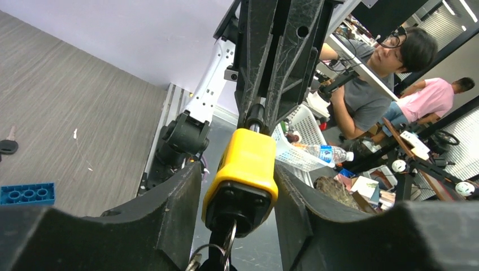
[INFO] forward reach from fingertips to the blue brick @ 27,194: 90 mm
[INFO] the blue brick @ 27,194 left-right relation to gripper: left
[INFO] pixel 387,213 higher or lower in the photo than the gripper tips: lower
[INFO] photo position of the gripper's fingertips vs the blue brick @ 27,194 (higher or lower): higher
